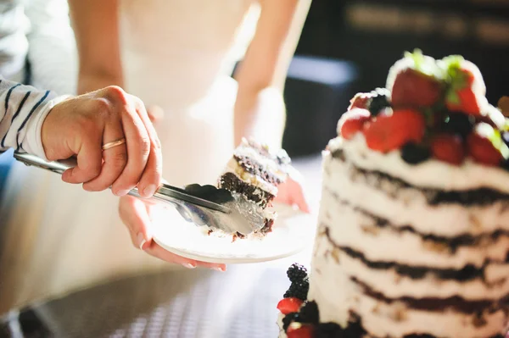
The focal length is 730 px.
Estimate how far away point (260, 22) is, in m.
0.977
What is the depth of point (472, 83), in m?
0.511
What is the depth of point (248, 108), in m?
0.972
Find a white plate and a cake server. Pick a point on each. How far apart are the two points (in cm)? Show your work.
White plate: at (237, 250), depth ≈ 73.5 cm
Cake server: at (185, 200), depth ≈ 68.7 cm
Gap across the image ≈ 7.1 cm
Depth gap = 73.5 - 68.7 = 4.8 cm
Total distance = √(gap across the image² + depth gap²) = √(7.1² + 4.8²) = 8.6 cm
